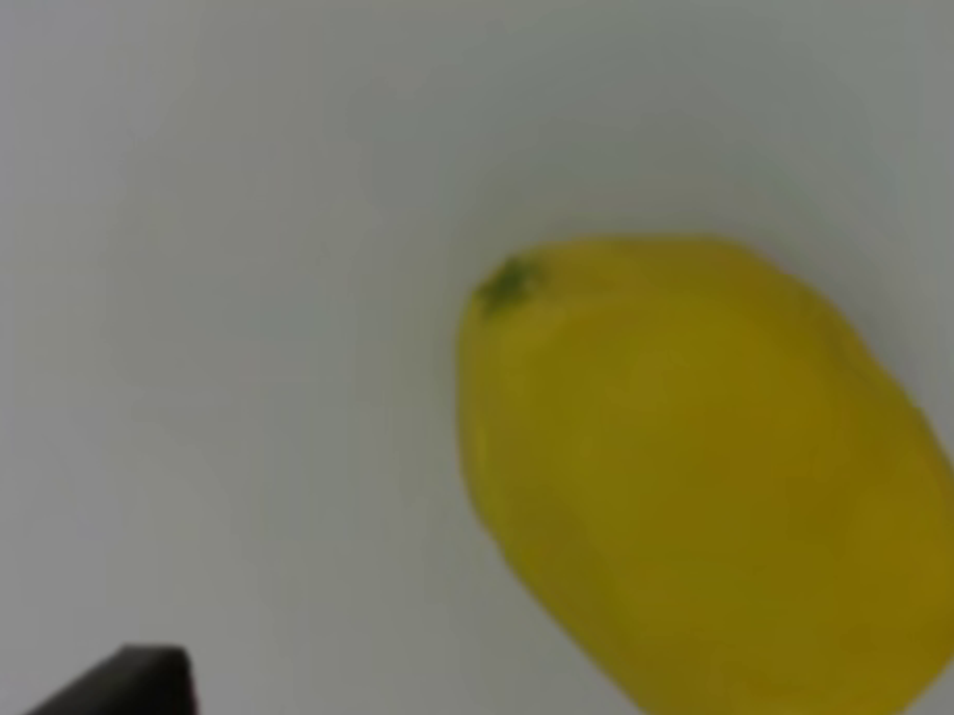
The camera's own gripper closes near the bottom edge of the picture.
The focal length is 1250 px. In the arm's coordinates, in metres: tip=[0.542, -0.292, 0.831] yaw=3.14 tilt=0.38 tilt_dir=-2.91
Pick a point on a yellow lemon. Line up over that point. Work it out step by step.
Yellow lemon: at (701, 468)
Where the gripper would land: (528, 503)
Offset right in the picture ≈ 0.020 m
Offset up in the picture ≈ 0.006 m
Picture right, in the arm's axes = (cos(yaw), sin(yaw)) = (cos(3.14), sin(3.14)) = (-1.000, 0.002)
Picture up, in the arm's axes = (-sin(yaw), cos(yaw)) = (-0.002, -1.000)
Move = offset right * picture right + offset up * picture up = 0.020 * (-1.000, 0.002) + 0.006 * (-0.002, -1.000) = (-0.020, -0.006) m
Target = tip + move = (0.542, -0.292) + (-0.020, -0.006) = (0.522, -0.298) m
Distance to move = sqrt((-0.020)^2 + (-0.006)^2) = 0.021 m
Already lined up (within 0.02 m)? 0.021 >= 0.02, so no
